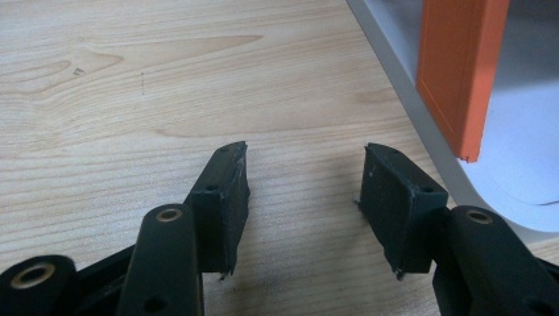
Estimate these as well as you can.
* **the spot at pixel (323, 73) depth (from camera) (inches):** 5.6
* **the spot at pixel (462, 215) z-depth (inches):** 2.6
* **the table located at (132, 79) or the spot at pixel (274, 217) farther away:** table located at (132, 79)
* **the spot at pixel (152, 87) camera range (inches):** 5.4
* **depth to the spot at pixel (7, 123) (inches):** 4.9
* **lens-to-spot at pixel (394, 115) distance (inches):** 5.1
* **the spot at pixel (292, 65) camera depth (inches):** 5.7
